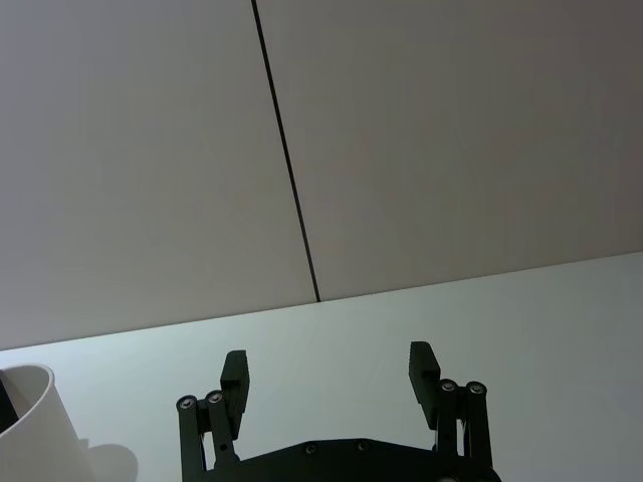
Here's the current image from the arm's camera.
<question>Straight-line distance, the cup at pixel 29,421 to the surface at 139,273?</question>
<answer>26.4 cm</answer>
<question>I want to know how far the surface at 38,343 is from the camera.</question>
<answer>53.0 cm</answer>
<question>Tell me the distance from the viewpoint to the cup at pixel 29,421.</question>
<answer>24.0 cm</answer>
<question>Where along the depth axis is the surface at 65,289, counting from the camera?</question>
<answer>49.8 cm</answer>
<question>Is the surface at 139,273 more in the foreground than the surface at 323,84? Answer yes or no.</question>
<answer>No</answer>
